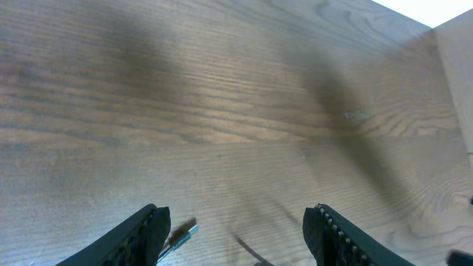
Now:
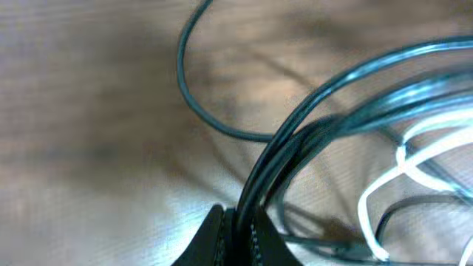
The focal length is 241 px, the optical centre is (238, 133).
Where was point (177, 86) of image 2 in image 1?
[165, 119]
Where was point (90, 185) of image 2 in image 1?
[99, 159]
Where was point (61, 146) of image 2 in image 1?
[90, 132]
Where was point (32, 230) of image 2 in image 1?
[56, 175]
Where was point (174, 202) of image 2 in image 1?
[144, 183]
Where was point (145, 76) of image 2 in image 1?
[150, 108]
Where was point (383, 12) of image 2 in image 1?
[286, 112]
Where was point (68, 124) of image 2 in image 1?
[98, 121]
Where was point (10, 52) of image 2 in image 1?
[80, 73]
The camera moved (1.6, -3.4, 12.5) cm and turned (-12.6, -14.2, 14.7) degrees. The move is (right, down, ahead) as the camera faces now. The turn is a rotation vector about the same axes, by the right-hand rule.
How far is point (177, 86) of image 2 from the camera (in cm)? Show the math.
Same point in image 1: (165, 119)
Lens distortion: small
Without the rotation = (165, 119) rotated by (12.6, 14.2, -14.7) degrees = (217, 78)
Shift in x = 217 - 177 = 40 px
Pixels from centre = 217 - 238 = -21 px
Depth = (focal length * move right - pixels from centre * move ahead) / shift = (241 * 1.6 - (-21) * 12.5) / 40 = (385.6 - (-262.5)) / 40 = 648.1 / 40 = 16.2 cm
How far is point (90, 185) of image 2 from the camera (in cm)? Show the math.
Same point in image 1: (99, 159)
Lens distortion: small
Without the rotation = (99, 159) rotated by (12.6, 14.2, -14.7) degrees = (174, 130)
Shift in x = 174 - 90 = 84 px
Pixels from centre = 174 - 238 = -64 px
Depth = (focal length * move right - pixels from centre * move ahead) / shift = (241 * 1.6 - (-64) * 12.5) / 84 = (385.6 - (-800)) / 84 = 1185.6 / 84 = 14.1 cm
